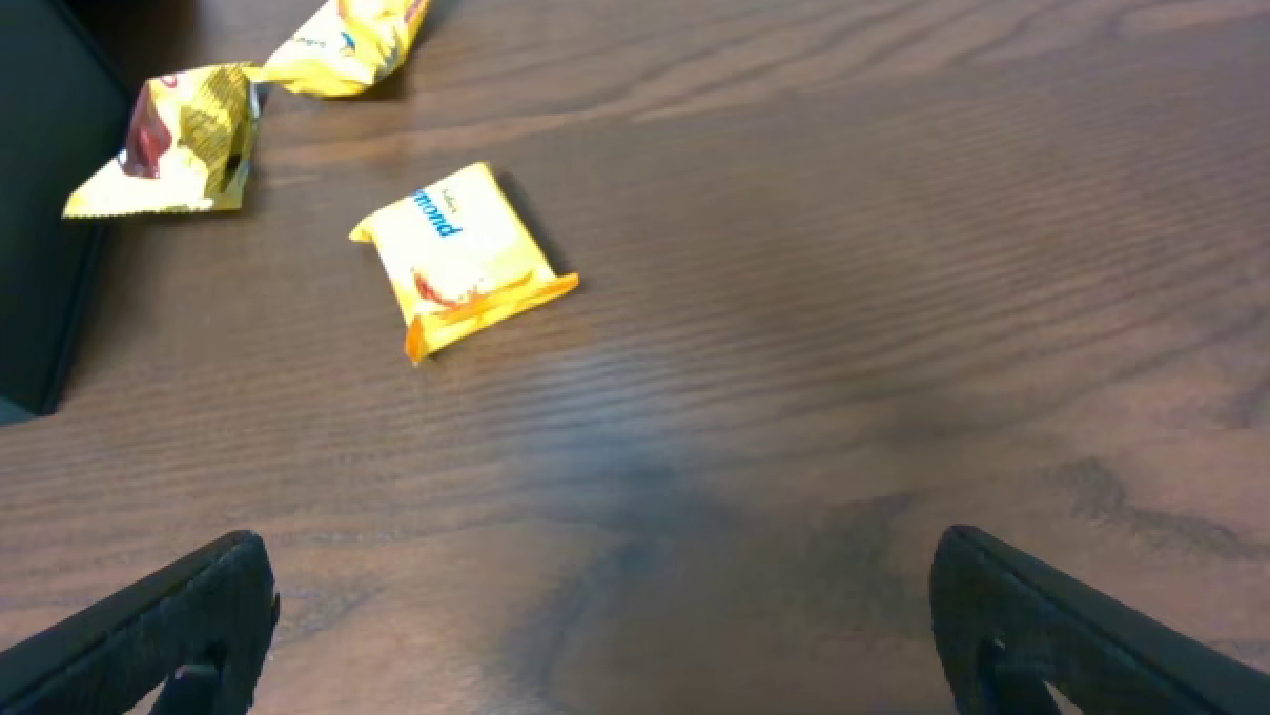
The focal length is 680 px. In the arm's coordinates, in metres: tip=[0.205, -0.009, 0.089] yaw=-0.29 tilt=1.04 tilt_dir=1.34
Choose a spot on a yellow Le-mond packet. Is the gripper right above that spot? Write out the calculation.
Yellow Le-mond packet: at (467, 270)
Where the gripper would land: (631, 688)
Offset right in the picture: about -0.050 m
Offset up in the picture: about 0.122 m
Picture right, in the arm's axes = (cos(yaw), sin(yaw)) = (cos(-0.29), sin(-0.29)) = (0.958, -0.286)
Picture up, in the arm's axes = (-sin(yaw), cos(yaw)) = (0.286, 0.958)
Move = offset right * picture right + offset up * picture up = -0.050 * (0.958, -0.286) + 0.122 * (0.286, 0.958) = (-0.013, 0.131) m
Target = tip + move = (0.205, -0.009) + (-0.013, 0.131) = (0.192, 0.122) m
Distance to move = sqrt((-0.013)^2 + 0.131^2) = 0.132 m
Lined up (within 0.02 m)? 0.132 >= 0.02, so no
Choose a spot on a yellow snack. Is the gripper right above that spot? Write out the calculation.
Yellow snack: at (179, 169)
Where the gripper would land: (631, 688)
Offset right in the picture: about -0.167 m
Offset up in the picture: about 0.174 m
Picture right, in the arm's axes = (cos(yaw), sin(yaw)) = (cos(-0.29), sin(-0.29)) = (0.958, -0.286)
Picture up, in the arm's axes = (-sin(yaw), cos(yaw)) = (0.286, 0.958)
Move = offset right * picture right + offset up * picture up = -0.167 * (0.958, -0.286) + 0.174 * (0.286, 0.958) = (-0.110, 0.214) m
Target = tip + move = (0.205, -0.009) + (-0.110, 0.214) = (0.095, 0.205) m
Distance to move = sqrt((-0.110)^2 + 0.214^2) = 0.241 m
Lined up (within 0.02 m)? 0.241 >= 0.02, so no
